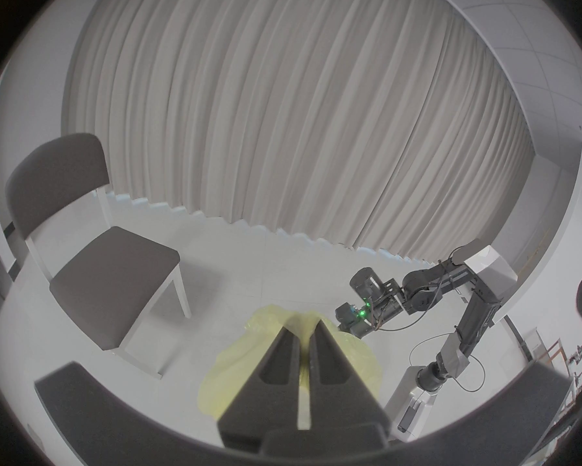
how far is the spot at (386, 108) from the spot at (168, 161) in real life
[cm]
178.2
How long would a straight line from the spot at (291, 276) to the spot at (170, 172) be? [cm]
128.3
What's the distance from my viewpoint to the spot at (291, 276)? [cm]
119.7
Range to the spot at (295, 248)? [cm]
147.1
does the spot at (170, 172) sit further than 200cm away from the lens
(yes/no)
No.
